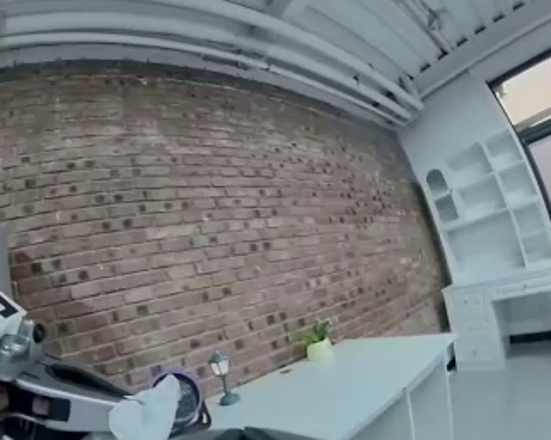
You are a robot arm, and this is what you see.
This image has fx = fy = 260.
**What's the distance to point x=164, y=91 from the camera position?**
Approximately 1.354m

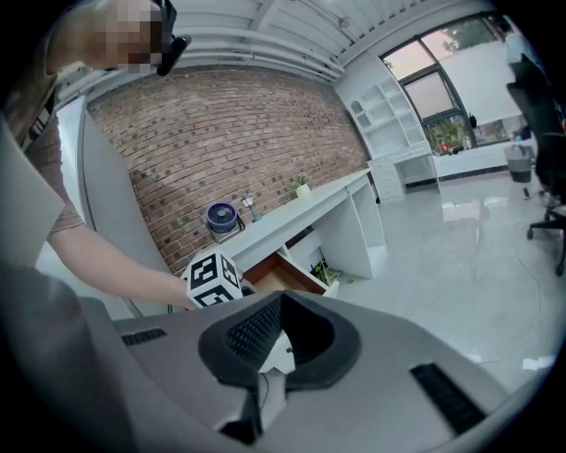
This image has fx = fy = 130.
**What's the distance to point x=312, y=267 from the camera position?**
Approximately 1.153m

